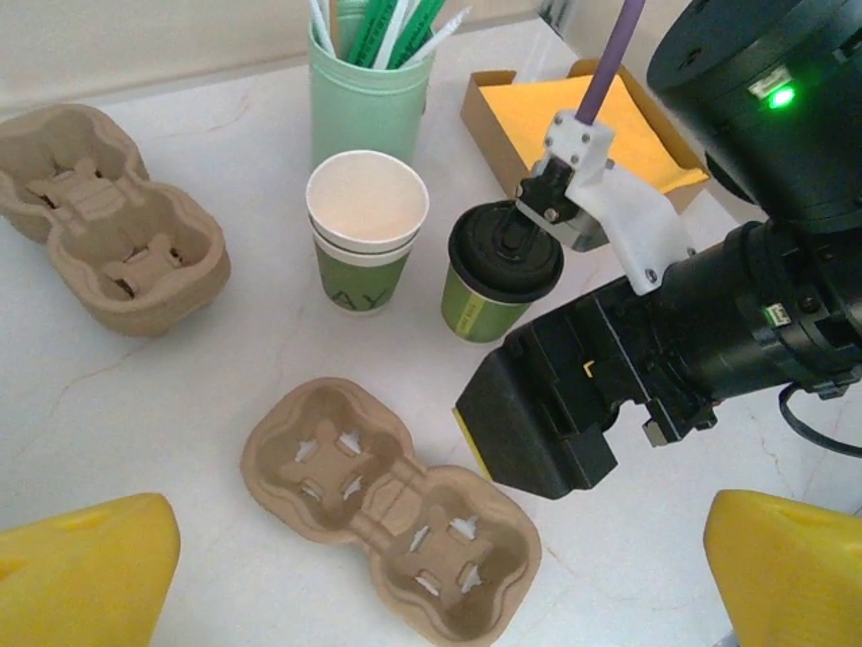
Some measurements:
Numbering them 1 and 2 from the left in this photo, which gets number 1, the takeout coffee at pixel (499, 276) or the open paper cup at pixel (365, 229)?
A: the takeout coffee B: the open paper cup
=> B
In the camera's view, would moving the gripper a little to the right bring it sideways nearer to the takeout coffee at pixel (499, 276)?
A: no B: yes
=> B
